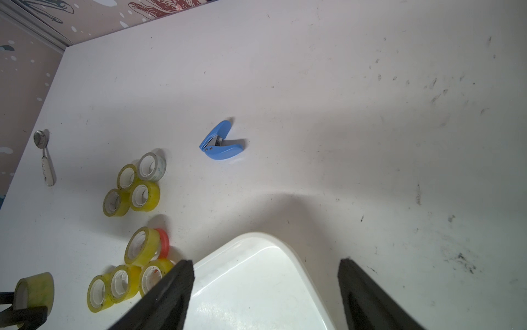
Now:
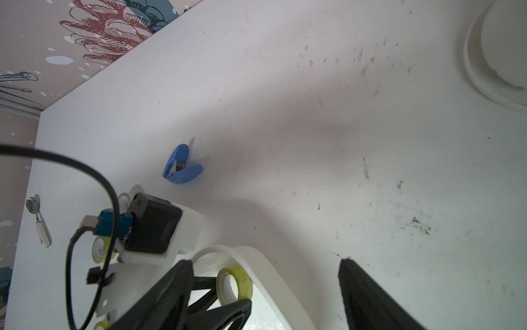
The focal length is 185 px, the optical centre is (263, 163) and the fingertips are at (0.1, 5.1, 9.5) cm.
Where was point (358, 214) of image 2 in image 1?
[401, 236]
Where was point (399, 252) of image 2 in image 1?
[439, 283]
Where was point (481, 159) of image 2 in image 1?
out of view
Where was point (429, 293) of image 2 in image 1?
[463, 329]
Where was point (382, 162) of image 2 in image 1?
[437, 193]
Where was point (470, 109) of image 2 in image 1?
out of view
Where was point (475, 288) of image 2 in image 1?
out of view
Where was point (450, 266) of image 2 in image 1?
[489, 309]
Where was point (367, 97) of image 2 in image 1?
[433, 127]
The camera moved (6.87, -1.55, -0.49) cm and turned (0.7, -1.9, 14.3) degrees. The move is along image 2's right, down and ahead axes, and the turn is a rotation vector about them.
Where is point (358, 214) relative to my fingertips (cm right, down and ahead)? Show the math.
In image 1: (401, 236)
Lens distortion: small
Without the rotation = (401, 236) rotated by (-0.7, 1.9, -14.3) degrees = (426, 202)
Parallax in x = 426 - 358 = 68 px
Pixels from centre = 426 - 263 = 163 px
Depth = (focal length · move right - pixels from centre · move ahead) / parallax = (185 · 6.87 - 163 · (-0.49)) / 68 = (1270.95 - (-79.87)) / 68 = 1350.82 / 68 = 19.9 cm
Right of the camera ≈ 10.2 cm
Down from the camera ≈ 5.2 cm
Offset = (right, down, depth) - fingertips = (10.2, 5.2, 19.9) - (0.1, 5.1, 9.5) = (10.1, 0.1, 10.4) cm
Between the fingers? no
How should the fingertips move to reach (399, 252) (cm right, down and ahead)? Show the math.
In image 1: (439, 283)
Lens distortion: small
Without the rotation = (439, 283) rotated by (-0.7, 1.9, -14.3) degrees = (478, 240)
Parallax in x = 478 - 399 = 79 px
Pixels from centre = 478 - 263 = 215 px
Depth = (focal length · move right - pixels from centre · move ahead) / parallax = (185 · 6.87 - 215 · (-0.49)) / 79 = (1270.95 - (-105.35)) / 79 = 1376.3 / 79 = 17.4 cm
Right of the camera ≈ 12.8 cm
Down from the camera ≈ 7.9 cm
Offset = (right, down, depth) - fingertips = (12.8, 7.9, 17.4) - (0.1, 5.1, 9.5) = (12.7, 2.8, 7.9) cm
Between the fingers? no
